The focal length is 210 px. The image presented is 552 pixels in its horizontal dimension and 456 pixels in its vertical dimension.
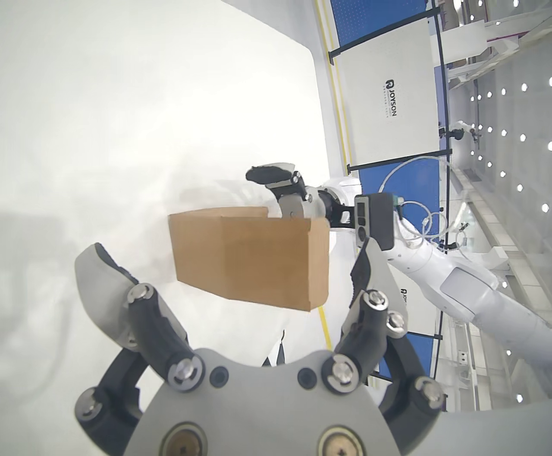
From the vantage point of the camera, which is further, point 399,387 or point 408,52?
point 408,52

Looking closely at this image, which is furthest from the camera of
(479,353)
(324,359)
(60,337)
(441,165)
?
(479,353)

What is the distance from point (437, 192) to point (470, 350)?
3.473 metres

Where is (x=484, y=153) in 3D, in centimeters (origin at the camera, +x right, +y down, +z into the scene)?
(491.5, -174.9, 419.9)

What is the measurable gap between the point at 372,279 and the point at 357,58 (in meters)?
3.064

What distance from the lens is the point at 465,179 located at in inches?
179.96

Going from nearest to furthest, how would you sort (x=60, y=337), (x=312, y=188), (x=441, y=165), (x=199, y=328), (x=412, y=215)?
1. (x=60, y=337)
2. (x=199, y=328)
3. (x=312, y=188)
4. (x=441, y=165)
5. (x=412, y=215)

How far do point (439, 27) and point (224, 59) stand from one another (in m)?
2.828

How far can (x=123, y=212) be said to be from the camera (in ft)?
0.619

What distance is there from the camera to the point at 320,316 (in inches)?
81.10

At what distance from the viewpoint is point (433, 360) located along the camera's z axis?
3250mm

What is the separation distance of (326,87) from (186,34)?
277.6cm

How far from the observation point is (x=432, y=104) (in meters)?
2.013

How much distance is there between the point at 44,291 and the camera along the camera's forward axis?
0.467 feet

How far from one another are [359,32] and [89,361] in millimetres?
3205

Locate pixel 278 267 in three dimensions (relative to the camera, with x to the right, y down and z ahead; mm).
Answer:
(12, 30, 171)

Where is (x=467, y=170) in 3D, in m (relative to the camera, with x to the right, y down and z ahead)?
(4.747, -1.433, 4.513)

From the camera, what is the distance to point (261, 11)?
4.603 ft

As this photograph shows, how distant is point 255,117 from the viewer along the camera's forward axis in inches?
13.71

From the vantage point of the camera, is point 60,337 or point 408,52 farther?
point 408,52

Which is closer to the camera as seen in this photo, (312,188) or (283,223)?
(283,223)

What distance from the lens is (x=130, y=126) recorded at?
0.629 feet

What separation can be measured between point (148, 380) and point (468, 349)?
561.7 centimetres
